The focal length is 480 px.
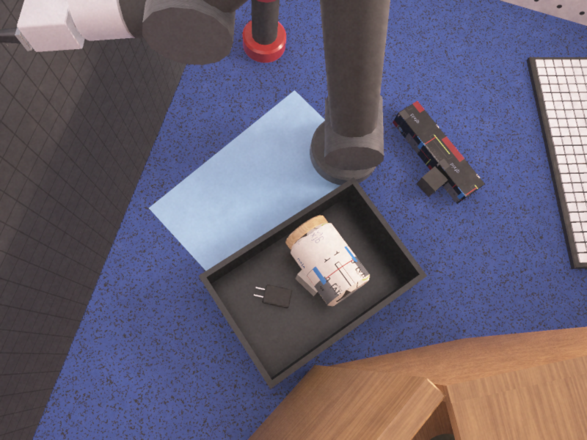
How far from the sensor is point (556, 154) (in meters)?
0.910

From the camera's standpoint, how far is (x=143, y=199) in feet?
2.755

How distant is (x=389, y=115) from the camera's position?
3.028ft

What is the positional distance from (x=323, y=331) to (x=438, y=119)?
46.4cm

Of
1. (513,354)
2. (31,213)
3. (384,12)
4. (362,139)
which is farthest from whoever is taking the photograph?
(31,213)

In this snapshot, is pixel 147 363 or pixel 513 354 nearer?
pixel 513 354

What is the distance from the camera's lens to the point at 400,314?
818 millimetres

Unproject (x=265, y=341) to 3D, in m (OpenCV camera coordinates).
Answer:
(-0.046, 0.199, 0.786)

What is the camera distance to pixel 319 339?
2.602ft

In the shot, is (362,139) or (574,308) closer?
(362,139)

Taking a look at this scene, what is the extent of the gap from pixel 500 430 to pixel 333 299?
44.8 centimetres

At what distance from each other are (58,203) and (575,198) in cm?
105.7

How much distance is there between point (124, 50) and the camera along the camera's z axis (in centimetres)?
115.7

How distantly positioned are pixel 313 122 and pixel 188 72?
0.257m

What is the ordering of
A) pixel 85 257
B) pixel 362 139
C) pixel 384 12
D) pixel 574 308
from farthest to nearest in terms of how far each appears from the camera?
pixel 85 257 > pixel 574 308 > pixel 362 139 > pixel 384 12

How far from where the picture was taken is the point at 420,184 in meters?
0.877

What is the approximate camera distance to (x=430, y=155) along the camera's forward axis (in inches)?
34.14

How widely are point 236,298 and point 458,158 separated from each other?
467mm

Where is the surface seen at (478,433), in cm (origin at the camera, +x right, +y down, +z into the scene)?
(10.1, 11.7, 26.2)

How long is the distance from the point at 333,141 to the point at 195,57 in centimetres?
27.8

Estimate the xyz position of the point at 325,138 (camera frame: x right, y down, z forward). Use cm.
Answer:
(5.2, -13.4, 78.6)

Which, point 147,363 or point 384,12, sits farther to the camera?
point 147,363

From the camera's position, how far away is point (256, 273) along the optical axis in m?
0.815
